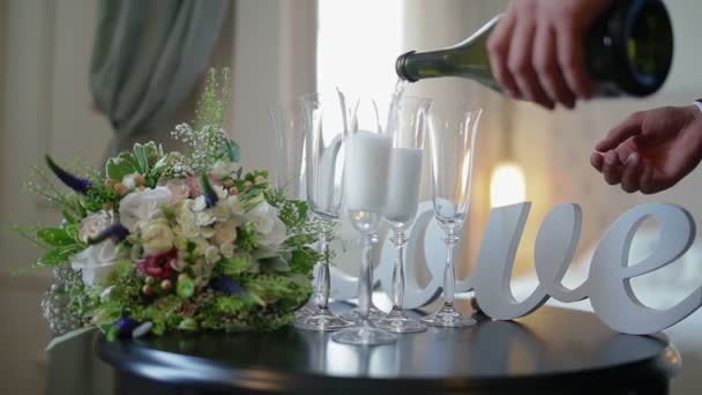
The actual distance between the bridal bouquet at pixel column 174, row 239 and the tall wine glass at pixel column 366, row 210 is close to 0.210 meters.
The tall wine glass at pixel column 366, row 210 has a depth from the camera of 1.157 meters.
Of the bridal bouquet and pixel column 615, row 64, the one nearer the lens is pixel column 615, row 64.
